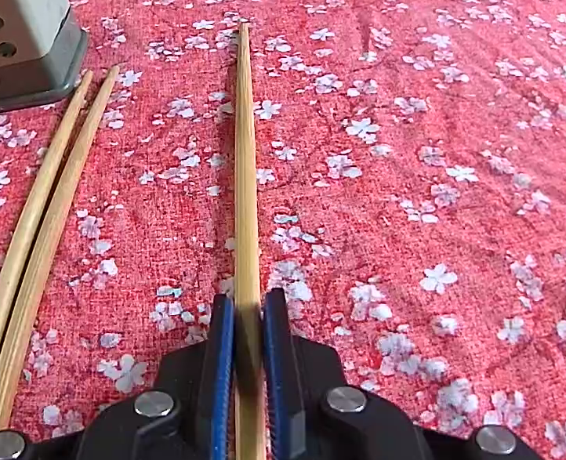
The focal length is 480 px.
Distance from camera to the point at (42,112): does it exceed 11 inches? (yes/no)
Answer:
no
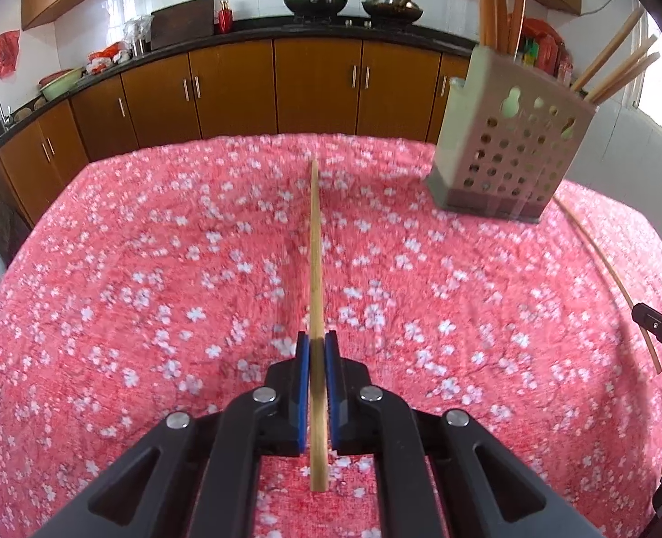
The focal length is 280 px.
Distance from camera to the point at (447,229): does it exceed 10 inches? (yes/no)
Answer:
no
